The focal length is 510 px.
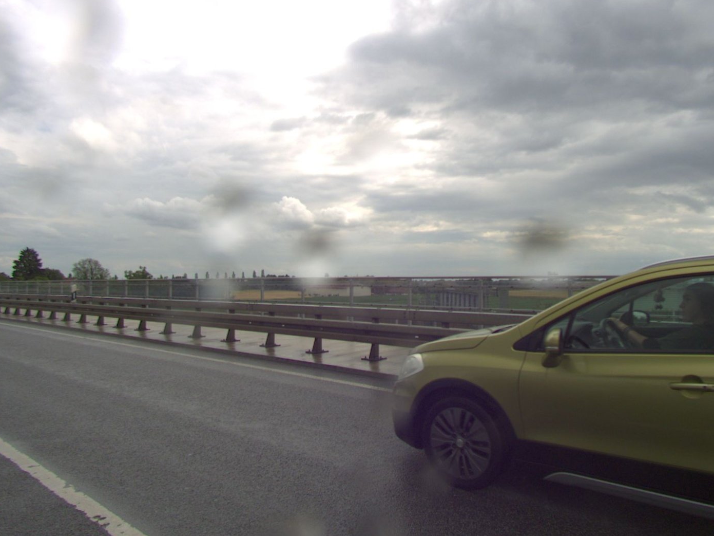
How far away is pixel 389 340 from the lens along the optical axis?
7.66 m

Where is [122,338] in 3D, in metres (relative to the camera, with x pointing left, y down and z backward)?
(5.65, 1.65, -12.25)

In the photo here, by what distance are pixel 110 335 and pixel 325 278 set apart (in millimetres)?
5542

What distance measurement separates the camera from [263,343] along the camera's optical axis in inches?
411

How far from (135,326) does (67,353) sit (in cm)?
488

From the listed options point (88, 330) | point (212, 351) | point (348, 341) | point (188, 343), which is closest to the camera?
point (348, 341)

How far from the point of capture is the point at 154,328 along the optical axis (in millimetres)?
14259

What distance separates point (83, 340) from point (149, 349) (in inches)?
111

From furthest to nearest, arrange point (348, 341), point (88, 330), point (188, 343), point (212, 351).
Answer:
1. point (88, 330)
2. point (188, 343)
3. point (212, 351)
4. point (348, 341)

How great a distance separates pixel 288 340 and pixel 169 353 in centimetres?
239

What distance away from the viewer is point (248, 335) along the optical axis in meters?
11.9

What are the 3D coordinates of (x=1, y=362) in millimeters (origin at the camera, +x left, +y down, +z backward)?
(6426, 1648, -9202)

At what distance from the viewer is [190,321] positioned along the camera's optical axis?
11.3 m

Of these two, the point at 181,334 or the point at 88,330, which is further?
the point at 88,330

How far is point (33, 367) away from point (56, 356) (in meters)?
1.31

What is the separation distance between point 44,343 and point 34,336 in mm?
1991

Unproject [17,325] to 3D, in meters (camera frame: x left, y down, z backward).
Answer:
(11.43, 1.86, -17.16)

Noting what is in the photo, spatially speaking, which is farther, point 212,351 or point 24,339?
point 24,339

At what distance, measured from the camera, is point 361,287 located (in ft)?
41.3

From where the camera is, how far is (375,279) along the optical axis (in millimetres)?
12474

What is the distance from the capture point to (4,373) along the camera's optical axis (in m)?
8.11

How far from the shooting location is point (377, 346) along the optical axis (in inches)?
322

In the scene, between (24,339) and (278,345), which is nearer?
(278,345)
